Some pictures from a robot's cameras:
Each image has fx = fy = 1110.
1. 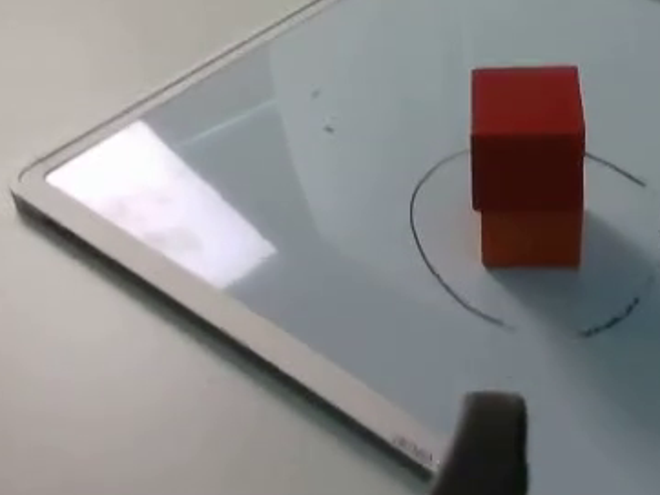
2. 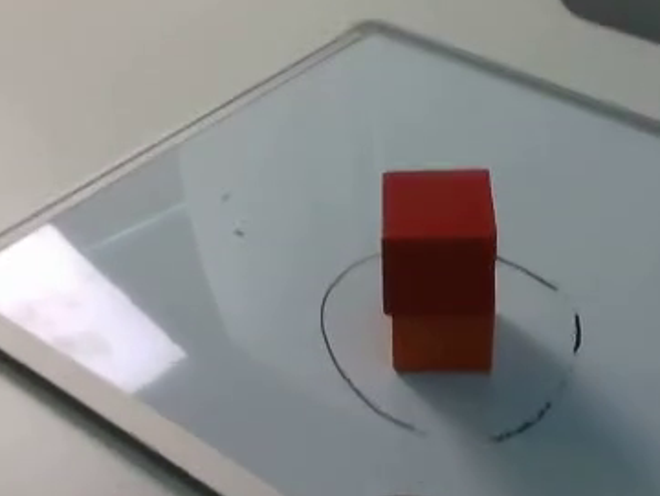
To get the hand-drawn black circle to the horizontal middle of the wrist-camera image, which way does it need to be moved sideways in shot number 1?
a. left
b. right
a. left
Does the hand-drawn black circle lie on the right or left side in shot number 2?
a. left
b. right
b. right
